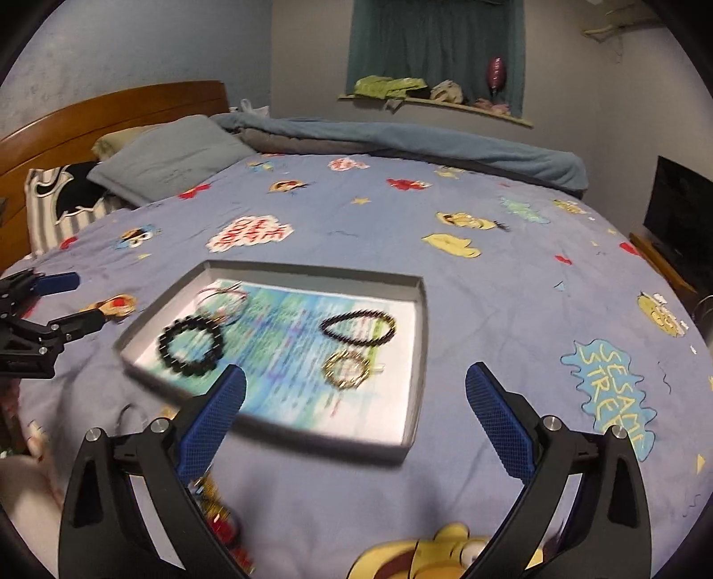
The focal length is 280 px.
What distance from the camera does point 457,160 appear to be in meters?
0.982

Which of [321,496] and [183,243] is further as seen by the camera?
[183,243]

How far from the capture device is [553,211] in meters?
0.624

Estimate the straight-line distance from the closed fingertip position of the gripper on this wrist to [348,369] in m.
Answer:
0.109

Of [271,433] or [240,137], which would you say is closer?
[271,433]

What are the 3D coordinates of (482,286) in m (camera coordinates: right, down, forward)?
(0.171, -0.008, 0.333)

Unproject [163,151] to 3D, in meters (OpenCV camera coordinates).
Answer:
(-0.719, -0.535, 0.755)

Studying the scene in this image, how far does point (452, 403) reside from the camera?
200mm

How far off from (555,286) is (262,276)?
1.385 ft

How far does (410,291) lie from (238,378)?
232 millimetres

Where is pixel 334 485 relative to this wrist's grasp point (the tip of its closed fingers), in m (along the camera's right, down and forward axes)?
(-0.013, 0.092, 0.020)

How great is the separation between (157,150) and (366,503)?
3.844ft

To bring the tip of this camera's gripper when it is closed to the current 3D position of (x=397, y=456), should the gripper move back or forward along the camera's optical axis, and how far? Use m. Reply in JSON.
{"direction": "forward", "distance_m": 0.022}

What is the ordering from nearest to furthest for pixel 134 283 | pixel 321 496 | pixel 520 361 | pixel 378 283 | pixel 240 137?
pixel 321 496 → pixel 520 361 → pixel 378 283 → pixel 134 283 → pixel 240 137

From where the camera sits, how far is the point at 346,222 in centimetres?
51.1

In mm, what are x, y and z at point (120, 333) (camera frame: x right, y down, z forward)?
(-296, 52, 253)

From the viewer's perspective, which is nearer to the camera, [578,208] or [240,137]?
[578,208]

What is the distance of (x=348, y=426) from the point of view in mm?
187

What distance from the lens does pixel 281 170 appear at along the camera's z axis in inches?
34.09

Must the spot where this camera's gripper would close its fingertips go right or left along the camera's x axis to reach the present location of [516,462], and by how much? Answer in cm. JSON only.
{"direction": "right", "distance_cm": 4.8}

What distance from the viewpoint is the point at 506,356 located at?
23.5cm

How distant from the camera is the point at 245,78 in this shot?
154.6cm

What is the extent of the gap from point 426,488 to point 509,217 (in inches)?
23.87

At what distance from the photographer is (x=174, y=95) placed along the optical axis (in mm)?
987

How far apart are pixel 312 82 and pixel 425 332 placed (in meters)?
2.483

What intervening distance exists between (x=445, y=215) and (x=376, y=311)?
0.358 m

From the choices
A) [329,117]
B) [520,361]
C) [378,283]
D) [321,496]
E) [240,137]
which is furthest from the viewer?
[329,117]
